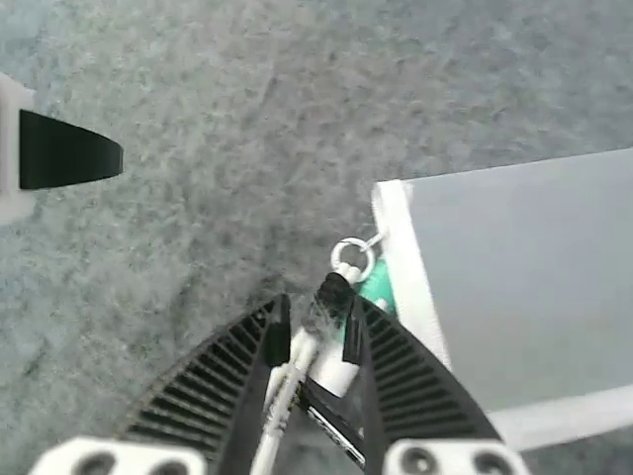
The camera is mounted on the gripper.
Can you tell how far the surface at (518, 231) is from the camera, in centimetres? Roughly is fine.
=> 24 centimetres
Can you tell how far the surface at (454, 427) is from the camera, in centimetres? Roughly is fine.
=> 8 centimetres
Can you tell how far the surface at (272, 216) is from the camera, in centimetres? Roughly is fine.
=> 25 centimetres
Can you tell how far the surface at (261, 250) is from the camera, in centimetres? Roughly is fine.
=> 25 centimetres
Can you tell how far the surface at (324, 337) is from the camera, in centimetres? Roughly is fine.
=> 22 centimetres
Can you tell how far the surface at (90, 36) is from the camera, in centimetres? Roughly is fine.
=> 30 centimetres
